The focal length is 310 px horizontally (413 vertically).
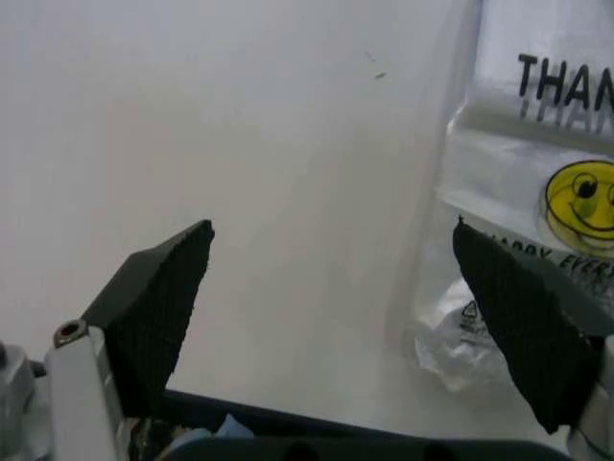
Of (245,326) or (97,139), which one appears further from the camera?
(245,326)

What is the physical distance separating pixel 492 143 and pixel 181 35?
34.1 centimetres

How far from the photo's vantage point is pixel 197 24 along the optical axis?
0.333 metres

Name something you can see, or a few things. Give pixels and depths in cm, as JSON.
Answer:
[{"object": "bag", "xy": [536, 192], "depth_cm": 32.5}]

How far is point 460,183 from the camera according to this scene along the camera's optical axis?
33.2 centimetres

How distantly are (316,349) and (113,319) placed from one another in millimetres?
401

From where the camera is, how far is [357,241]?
405mm

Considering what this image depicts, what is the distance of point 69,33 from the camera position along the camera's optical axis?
335 millimetres

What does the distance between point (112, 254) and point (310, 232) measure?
26.5 cm

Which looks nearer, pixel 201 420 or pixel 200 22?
pixel 200 22

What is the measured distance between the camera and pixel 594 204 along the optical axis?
0.322 meters

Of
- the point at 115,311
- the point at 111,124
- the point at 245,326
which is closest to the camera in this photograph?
the point at 115,311

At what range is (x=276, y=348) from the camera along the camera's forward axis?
1.485 feet

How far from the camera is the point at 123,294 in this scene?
0.081m

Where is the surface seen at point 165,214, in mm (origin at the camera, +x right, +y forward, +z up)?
(-180, 395, 16)

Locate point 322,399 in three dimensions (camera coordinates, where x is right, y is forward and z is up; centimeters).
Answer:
(2.5, 47.9, -19.4)

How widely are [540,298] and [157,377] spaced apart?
0.106m

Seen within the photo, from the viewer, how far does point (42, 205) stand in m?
0.392
